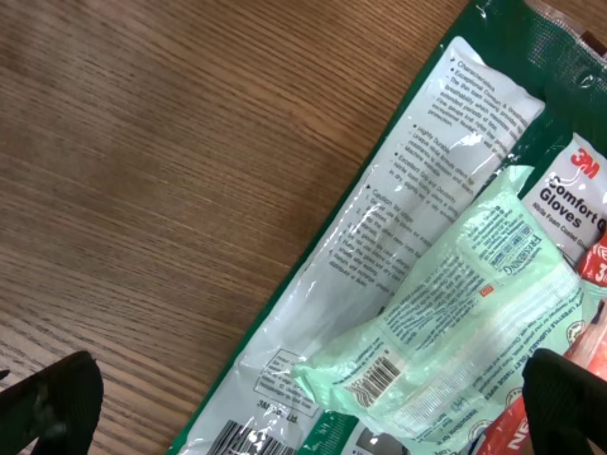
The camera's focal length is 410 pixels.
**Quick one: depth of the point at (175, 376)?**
19.0 cm from the camera.

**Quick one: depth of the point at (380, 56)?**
18.9 cm from the camera.

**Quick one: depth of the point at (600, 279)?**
19.2 cm from the camera.

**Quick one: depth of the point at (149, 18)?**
17.6 cm from the camera.

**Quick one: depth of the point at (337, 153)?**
19.0 cm from the camera.

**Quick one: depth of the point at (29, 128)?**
17.4 cm from the camera.

